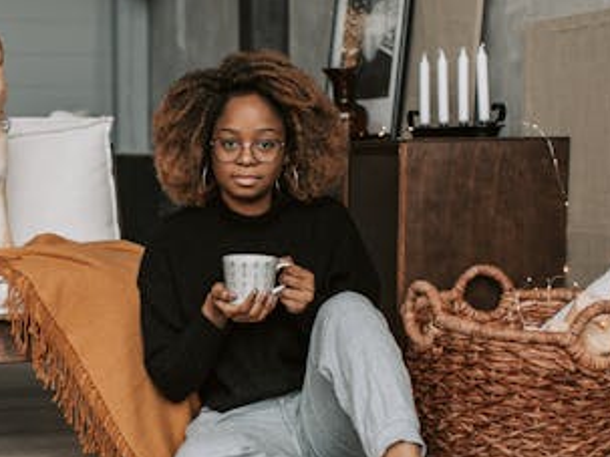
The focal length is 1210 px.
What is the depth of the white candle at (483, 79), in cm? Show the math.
Edges: (481, 44), (484, 123)
Actual span ≈ 19.6 cm
Span in pixels = √((484 - 481)² + (123 - 44)²) = 79 px
Distance from the camera = focal length · actual span / span in pixels = 1210 · 19.6 / 79 = 300.2 cm
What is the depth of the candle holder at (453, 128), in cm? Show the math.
Edges: (406, 120), (505, 119)
Actual span ≈ 24.7 cm
Span in pixels = √((505 - 406)² + (120 - 119)²) = 99 px
Distance from the camera = focal length · actual span / span in pixels = 1210 · 24.7 / 99 = 301.9 cm
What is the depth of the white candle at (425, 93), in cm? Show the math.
Edges: (423, 53), (425, 125)
Actual span ≈ 18.5 cm
Span in pixels = √((425 - 423)² + (125 - 53)²) = 72 px
Distance from the camera = focal length · actual span / span in pixels = 1210 · 18.5 / 72 = 310.9 cm
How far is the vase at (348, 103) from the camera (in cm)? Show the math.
Edges: (338, 67), (360, 138)
Actual span ≈ 21.4 cm
Span in pixels = √((360 - 338)² + (138 - 67)²) = 74 px
Distance from the camera = focal length · actual span / span in pixels = 1210 · 21.4 / 74 = 349.9 cm
